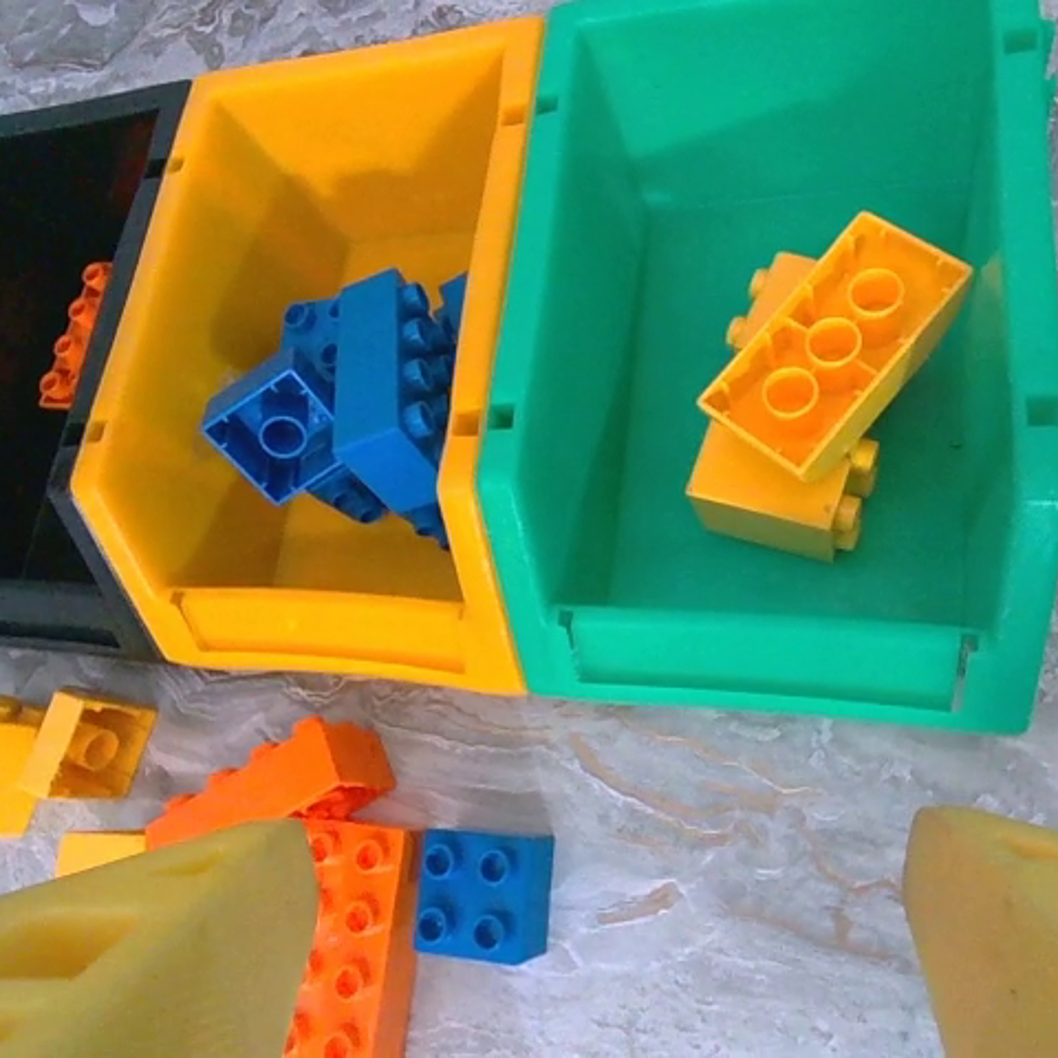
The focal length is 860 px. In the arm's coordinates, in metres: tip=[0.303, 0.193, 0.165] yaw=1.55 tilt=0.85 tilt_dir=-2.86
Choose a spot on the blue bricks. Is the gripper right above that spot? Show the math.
Blue bricks: pixel (344, 406)
Where the gripper would land: (792, 852)
Error right in the image ≈ -0.097 m
Error up in the image ≈ 0.113 m
Image right, in the arm's axes = (cos(yaw), sin(yaw)) = (cos(1.55), sin(1.55)) = (0.021, 1.000)
Image up, in the arm's axes = (-sin(yaw), cos(yaw)) = (-1.000, 0.021)
Move = error right × image right + error up × image up = -0.097 × (0.021, 1.000) + 0.113 × (-1.000, 0.021) = (-0.115, -0.095) m
Target = tip + move = (0.303, 0.193) + (-0.115, -0.095) = (0.188, 0.098) m
Distance to move = √((-0.115)² + (-0.095)²) = 0.149 m
Lined up (within 0.02 m)? 0.149 ≥ 0.02, so no
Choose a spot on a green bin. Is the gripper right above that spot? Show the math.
Green bin: pixel (774, 664)
Where the gripper would land: (792, 852)
Error right in the image ≈ 0.005 m (as if seen from straight overhead; perspective puts the point's pixel left of the landing spot)
Error up in the image ≈ 0.042 m
Image right, in the arm's axes = (cos(yaw), sin(yaw)) = (cos(1.55), sin(1.55)) = (0.021, 1.000)
Image up, in the arm's axes = (-sin(yaw), cos(yaw)) = (-1.000, 0.021)
Move = error right × image right + error up × image up = 0.005 × (0.021, 1.000) + 0.042 × (-1.000, 0.021) = (-0.042, 0.006) m
Target = tip + move = (0.303, 0.193) + (-0.042, 0.006) = (0.261, 0.199) m
Distance to move = √((-0.042)² + 0.006²) = 0.042 m
Lined up (within 0.02 m)? 0.042 ≥ 0.02, so no
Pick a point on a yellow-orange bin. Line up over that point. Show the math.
Yellow-orange bin: pixel (336, 629)
Where the gripper would land: (792, 852)
Error right in the image ≈ -0.113 m
Error up in the image ≈ 0.061 m
Image right, in the arm's axes = (cos(yaw), sin(yaw)) = (cos(1.55), sin(1.55)) = (0.021, 1.000)
Image up, in the arm's axes = (-sin(yaw), cos(yaw)) = (-1.000, 0.021)
Move = error right × image right + error up × image up = -0.113 × (0.021, 1.000) + 0.061 × (-1.000, 0.021) = (-0.063, -0.112) m
Target = tip + move = (0.303, 0.193) + (-0.063, -0.112) = (0.240, 0.081) m
Distance to move = √((-0.063)² + (-0.112)²) = 0.129 m
Lined up before the move (within 0.02 m)? 0.129 ≥ 0.02, so no
